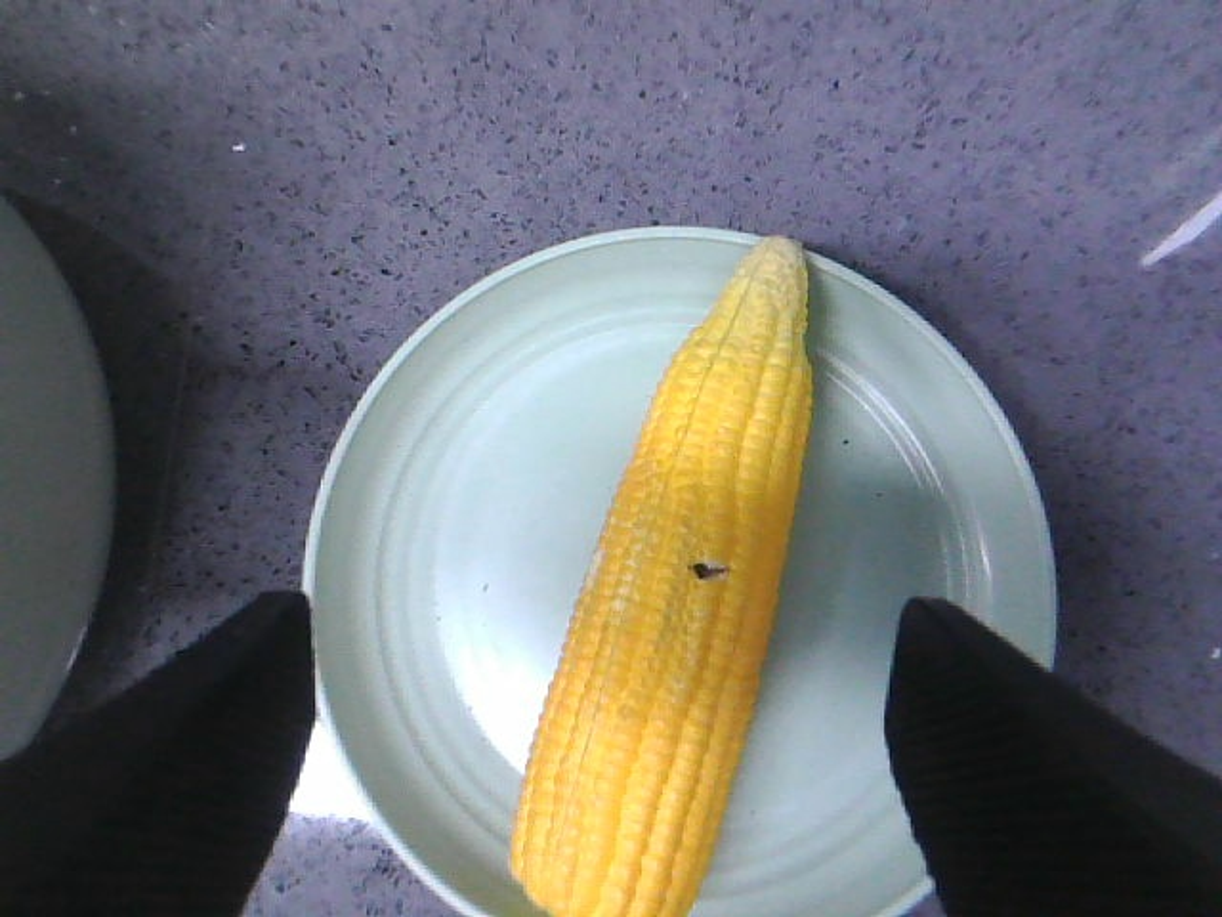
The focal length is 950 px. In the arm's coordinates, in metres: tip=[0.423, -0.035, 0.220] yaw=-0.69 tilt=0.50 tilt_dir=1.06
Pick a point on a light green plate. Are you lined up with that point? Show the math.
Light green plate: pixel (472, 472)
Spot straight below the gripper: (645, 610)
Offset right in the picture ≈ -0.051 m
Offset up in the picture ≈ 0.035 m
Picture right, in the arm's axes = (cos(yaw), sin(yaw)) = (cos(-0.69), sin(-0.69)) = (0.771, -0.637)
Picture up, in the arm's axes = (-sin(yaw), cos(yaw)) = (0.637, 0.771)
Move = offset right × picture right + offset up × picture up = -0.051 × (0.771, -0.637) + 0.035 × (0.637, 0.771) = (-0.017, 0.059) m
Goal = tip + move = (0.423, -0.035) + (-0.017, 0.059) = (0.406, 0.024) m
Distance to move = √((-0.017)² + 0.059²) = 0.061 m
Lined up (within 0.02 m)? 0.061 ≥ 0.02, so no
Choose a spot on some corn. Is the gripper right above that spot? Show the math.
Corn: pixel (655, 686)
Spot straight below the gripper: (645, 610)
Offset right in the picture ≈ 0.003 m
Offset up in the picture ≈ -0.017 m
Picture right, in the arm's axes = (cos(yaw), sin(yaw)) = (cos(-0.69), sin(-0.69)) = (0.771, -0.637)
Picture up, in the arm's axes = (-sin(yaw), cos(yaw)) = (0.637, 0.771)
Move = offset right × picture right + offset up × picture up = 0.003 × (0.771, -0.637) + (-0.017) × (0.637, 0.771) = (-0.009, -0.015) m
Goal = tip + move = (0.423, -0.035) + (-0.009, -0.015) = (0.414, -0.050) m
Distance to move = √((-0.009)² + (-0.015)²) = 0.017 m
Lined up (within 0.02 m)? 0.017 < 0.02, so yes
